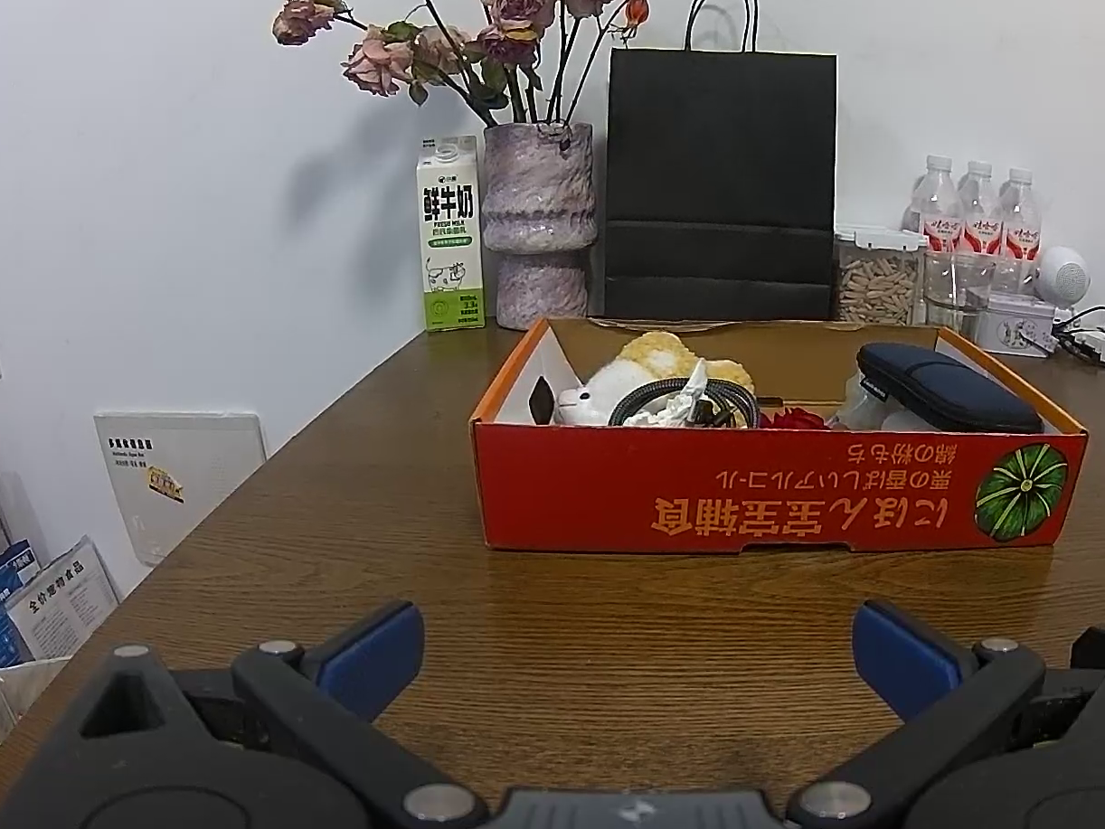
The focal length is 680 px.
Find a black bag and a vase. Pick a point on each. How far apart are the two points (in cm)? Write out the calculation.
Black bag: pixel (722, 146), depth ≈ 68.3 cm
Vase: pixel (536, 211), depth ≈ 70.7 cm
Difference in the image plane ≈ 21.4 cm
Depth difference = 70.7 - 68.3 = 2.4 cm
Distance = √(difference in the image plane² + depth difference²) = √(21.4² + 2.4²) = 21.5 cm
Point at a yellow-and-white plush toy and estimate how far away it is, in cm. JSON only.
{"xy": [656, 353], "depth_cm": 45.3}
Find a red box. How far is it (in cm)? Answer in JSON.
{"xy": [556, 488], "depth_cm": 32.6}
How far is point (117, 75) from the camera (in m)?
0.741
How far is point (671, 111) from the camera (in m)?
0.674
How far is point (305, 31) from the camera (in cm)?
56.4
